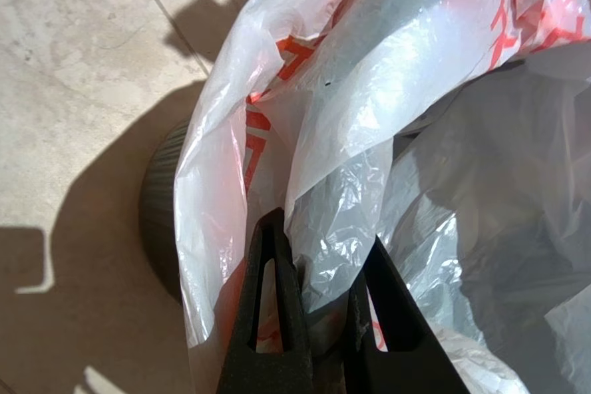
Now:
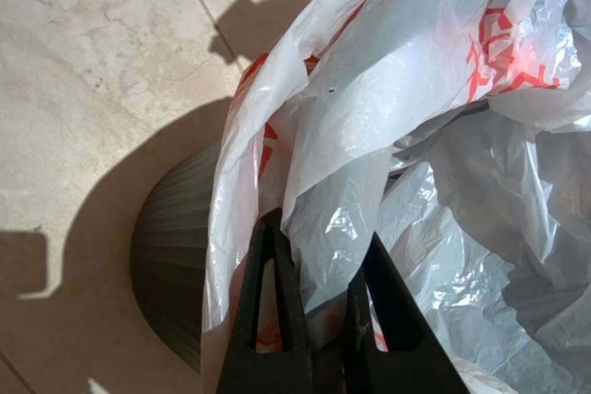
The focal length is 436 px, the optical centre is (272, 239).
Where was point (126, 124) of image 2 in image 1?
[62, 97]
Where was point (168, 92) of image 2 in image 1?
[103, 62]
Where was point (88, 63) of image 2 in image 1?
[14, 35]
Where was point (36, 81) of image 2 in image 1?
out of view
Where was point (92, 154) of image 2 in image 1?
[29, 130]
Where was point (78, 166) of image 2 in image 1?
[14, 143]
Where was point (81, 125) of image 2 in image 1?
[14, 100]
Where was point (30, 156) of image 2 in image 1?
out of view
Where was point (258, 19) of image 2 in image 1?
out of view
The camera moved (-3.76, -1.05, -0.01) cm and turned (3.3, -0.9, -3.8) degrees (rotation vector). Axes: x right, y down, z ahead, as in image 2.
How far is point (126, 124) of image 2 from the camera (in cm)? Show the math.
Match in image 1: (62, 97)
Lens distortion: small
Corrected for the turn = (62, 97) rotated by (-3.3, 0.9, 3.8) degrees = (83, 112)
Shift in x = 83 − 126 = -43 px
Pixels from centre = 83 − 272 = -189 px
Depth = (focal length × move right − pixels from centre × move ahead) ÷ shift = (436 × (-3.76) − (-189) × (-0.01)) ÷ (-43) = (-1639.36 − 1.89) ÷ (-43) = -1641.25 ÷ (-43) = 38.2 cm
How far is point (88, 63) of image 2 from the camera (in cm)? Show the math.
Match in image 1: (14, 35)
Lens distortion: small
Corrected for the turn = (14, 35) rotated by (-3.3, 0.9, 3.8) degrees = (42, 51)
Shift in x = 42 − 88 = -46 px
Pixels from centre = 42 − 272 = -230 px
Depth = (focal length × move right − pixels from centre × move ahead) ÷ shift = (436 × (-3.76) − (-230) × (-0.01)) ÷ (-46) = (-1639.36 − 2.3) ÷ (-46) = -1641.66 ÷ (-46) = 35.7 cm
